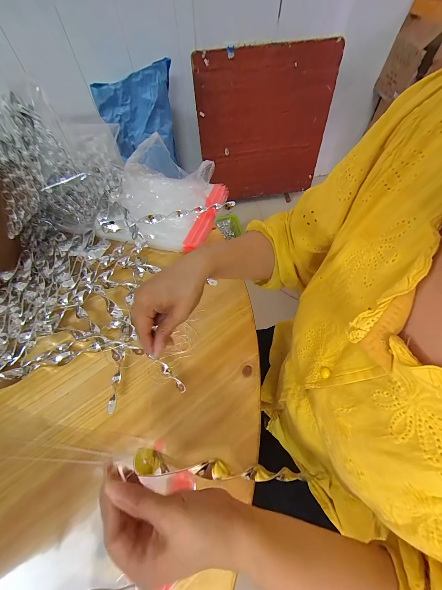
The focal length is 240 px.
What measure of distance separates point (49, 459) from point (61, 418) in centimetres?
4.9

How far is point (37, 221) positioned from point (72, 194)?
3.93 inches

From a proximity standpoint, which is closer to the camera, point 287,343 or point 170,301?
point 170,301

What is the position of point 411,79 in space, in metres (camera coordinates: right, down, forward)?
(0.991, -1.125, 1.227)

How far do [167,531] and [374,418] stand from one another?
0.598ft

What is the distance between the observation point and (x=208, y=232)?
52.6 cm

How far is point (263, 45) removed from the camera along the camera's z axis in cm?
118.4

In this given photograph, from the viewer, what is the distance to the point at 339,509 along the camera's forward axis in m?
0.345

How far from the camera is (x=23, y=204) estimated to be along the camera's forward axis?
1.412 ft

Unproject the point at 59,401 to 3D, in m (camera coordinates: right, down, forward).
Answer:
(-0.242, 0.159, 0.351)

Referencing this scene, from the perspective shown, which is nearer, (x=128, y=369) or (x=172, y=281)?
(x=172, y=281)

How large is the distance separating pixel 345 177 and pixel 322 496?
0.454 m

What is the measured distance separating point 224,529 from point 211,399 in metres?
0.154

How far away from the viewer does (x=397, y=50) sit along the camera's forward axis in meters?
1.337

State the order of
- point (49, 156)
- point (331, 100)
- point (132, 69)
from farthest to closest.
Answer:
point (331, 100) → point (132, 69) → point (49, 156)

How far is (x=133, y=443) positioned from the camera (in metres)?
0.313

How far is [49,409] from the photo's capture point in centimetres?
34.7

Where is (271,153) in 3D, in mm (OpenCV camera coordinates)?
(339, -939, 1566)

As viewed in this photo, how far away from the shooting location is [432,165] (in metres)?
0.167

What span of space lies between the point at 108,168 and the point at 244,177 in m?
1.246

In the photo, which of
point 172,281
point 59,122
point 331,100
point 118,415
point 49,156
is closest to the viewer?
point 172,281

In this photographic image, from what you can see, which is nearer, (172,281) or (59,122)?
(172,281)

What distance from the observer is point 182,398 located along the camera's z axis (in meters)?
0.337
